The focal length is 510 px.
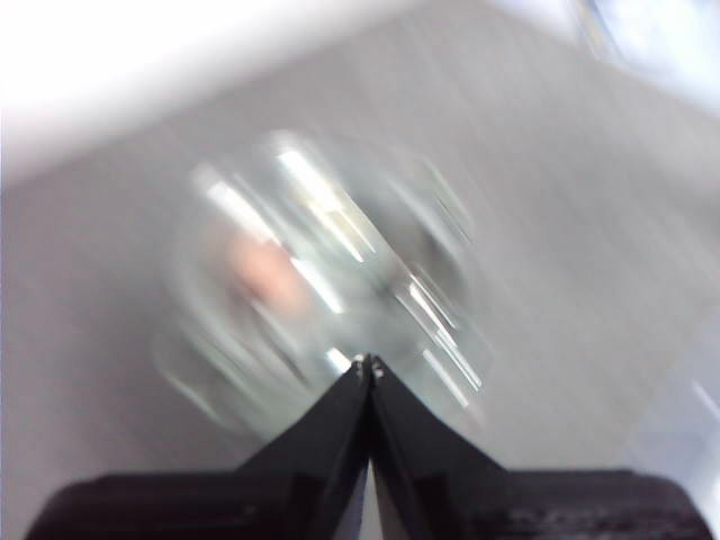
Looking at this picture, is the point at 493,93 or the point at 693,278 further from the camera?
the point at 493,93

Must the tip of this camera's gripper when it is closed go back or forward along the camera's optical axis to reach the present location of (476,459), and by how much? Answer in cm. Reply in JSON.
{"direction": "back", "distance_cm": 5.1}

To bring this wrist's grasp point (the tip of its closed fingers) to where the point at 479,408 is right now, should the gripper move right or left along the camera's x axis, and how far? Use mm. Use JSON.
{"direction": "right", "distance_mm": 111}

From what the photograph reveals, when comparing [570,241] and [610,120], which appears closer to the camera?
[570,241]

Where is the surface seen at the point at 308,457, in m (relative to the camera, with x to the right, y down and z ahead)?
(-0.010, 0.030, 0.082)

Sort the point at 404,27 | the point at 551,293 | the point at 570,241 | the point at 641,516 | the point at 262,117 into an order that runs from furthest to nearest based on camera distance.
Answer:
the point at 404,27, the point at 262,117, the point at 570,241, the point at 551,293, the point at 641,516

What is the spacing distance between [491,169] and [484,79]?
0.220m

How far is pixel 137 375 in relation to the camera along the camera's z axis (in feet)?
1.729

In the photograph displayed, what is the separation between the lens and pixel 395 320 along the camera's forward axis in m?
0.525

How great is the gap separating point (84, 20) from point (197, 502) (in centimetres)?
79.0

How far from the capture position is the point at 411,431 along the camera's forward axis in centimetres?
9.0

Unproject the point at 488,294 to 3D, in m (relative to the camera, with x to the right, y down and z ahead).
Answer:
(0.141, 0.028, 0.596)

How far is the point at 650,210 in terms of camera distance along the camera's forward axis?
2.259 feet

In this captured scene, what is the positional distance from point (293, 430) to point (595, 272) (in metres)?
0.603

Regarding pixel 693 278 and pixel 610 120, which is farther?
pixel 610 120

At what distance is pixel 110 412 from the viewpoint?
0.502m

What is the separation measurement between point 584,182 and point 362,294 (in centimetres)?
39.4

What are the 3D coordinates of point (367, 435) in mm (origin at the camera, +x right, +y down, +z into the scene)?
(0, 37, 114)

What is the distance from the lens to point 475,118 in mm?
803

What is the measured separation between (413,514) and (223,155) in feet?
2.358

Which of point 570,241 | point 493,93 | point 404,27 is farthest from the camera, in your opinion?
point 404,27

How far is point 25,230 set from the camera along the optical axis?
649mm

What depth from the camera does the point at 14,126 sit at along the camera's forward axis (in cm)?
67.8

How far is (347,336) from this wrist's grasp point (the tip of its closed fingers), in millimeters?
375

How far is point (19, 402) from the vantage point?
505 mm

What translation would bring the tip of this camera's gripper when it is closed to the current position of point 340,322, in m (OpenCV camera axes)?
(-0.028, 0.025, 0.378)

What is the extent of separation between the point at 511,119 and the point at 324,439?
79.8 cm
